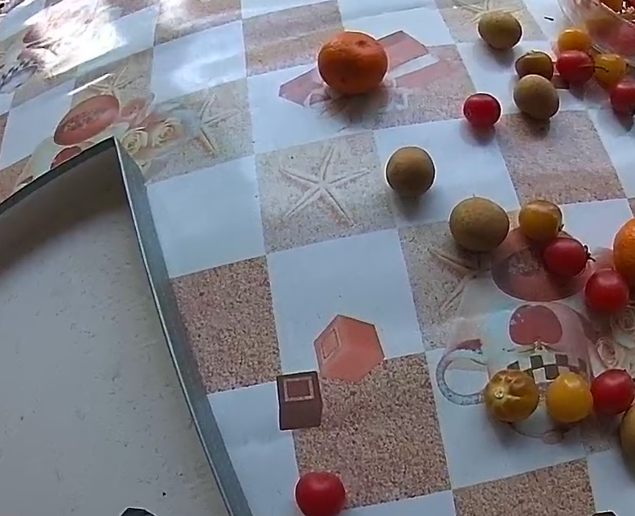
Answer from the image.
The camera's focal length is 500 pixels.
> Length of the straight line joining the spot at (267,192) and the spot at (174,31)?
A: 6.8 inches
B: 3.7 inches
A
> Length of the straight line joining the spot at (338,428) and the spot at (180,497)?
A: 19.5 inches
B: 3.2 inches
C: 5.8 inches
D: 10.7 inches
B
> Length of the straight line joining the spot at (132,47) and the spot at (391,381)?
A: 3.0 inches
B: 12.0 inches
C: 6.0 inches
B
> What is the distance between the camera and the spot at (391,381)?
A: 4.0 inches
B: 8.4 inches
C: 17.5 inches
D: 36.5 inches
B
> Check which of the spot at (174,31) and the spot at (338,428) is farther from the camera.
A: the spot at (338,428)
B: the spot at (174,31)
B
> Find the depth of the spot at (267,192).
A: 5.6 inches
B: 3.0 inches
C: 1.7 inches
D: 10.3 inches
D
